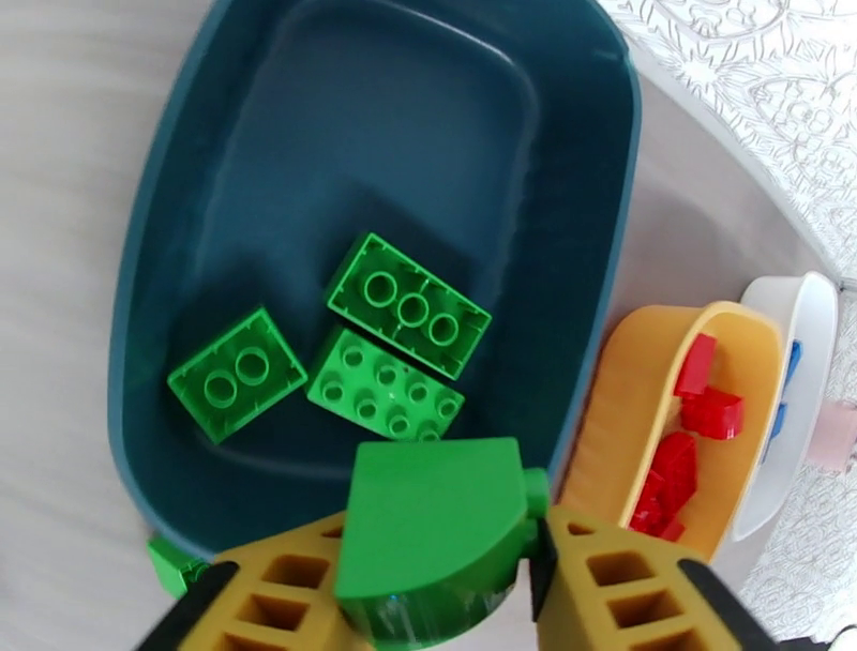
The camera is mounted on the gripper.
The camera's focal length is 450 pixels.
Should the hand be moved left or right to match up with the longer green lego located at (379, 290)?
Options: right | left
left

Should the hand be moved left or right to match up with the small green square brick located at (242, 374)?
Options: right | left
left

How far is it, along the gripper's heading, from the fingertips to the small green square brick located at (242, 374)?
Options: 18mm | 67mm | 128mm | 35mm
67mm

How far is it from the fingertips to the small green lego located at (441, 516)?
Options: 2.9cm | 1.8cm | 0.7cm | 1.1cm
2.9cm

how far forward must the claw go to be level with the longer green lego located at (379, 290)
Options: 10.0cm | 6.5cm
10.0cm

